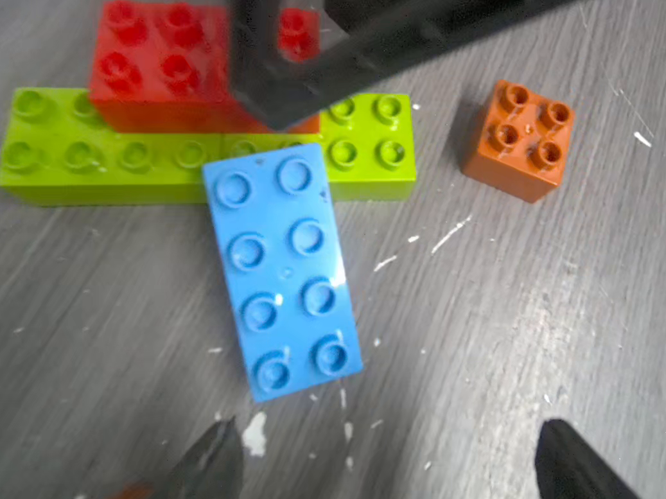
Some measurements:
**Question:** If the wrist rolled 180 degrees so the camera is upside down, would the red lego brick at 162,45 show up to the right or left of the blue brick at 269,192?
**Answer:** Right.

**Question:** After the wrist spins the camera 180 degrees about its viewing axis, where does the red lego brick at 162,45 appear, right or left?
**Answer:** Right.

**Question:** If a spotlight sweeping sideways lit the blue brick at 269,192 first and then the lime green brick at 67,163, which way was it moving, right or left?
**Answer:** Left.

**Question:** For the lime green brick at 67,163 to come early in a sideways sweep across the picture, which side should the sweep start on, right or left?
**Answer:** Left.

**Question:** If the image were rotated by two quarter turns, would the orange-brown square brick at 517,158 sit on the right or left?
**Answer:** Left.

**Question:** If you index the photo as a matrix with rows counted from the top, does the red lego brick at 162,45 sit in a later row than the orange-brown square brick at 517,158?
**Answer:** No.

